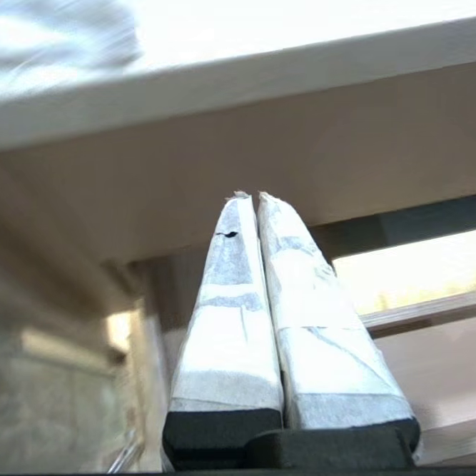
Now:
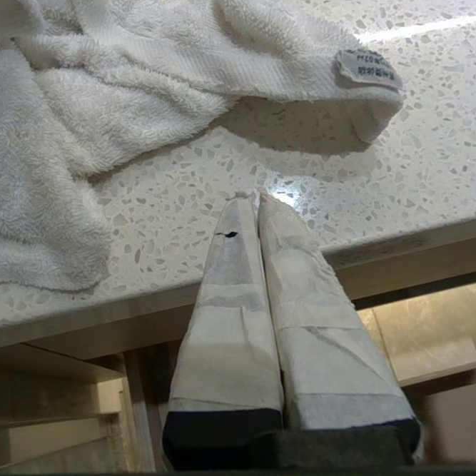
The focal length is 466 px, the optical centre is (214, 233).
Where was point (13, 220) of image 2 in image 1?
[60, 4]
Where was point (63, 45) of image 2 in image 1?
out of view
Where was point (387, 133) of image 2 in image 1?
out of view
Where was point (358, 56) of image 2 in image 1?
out of view
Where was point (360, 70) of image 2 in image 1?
out of view
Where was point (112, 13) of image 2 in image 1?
out of view
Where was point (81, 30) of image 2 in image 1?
out of view
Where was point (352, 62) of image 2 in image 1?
out of view
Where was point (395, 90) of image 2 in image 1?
out of view
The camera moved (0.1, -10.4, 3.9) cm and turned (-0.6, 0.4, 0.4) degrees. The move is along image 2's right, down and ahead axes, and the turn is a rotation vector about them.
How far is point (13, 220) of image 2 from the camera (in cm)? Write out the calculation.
Match in image 1: (60, 4)
Lens distortion: small
Corrected for the turn = (60, 4) rotated by (0.6, -0.4, -0.4) degrees = (54, -2)
Disparity in y = -2 - 220 = -222 px
Pixels from centre = -2 - 233 = -235 px
Depth = (focal length · move down - pixels from centre · move ahead) / disparity = (466 · (-10.4) - (-235) · 3.9) / (-222) = (-4846.4 - (-916.5)) / (-222) = -3929.9 / (-222) = 17.7 cm
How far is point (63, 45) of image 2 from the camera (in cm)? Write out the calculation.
Match in image 1: out of view, so can't triangulate
Depth by eye ≈ 19.1 cm
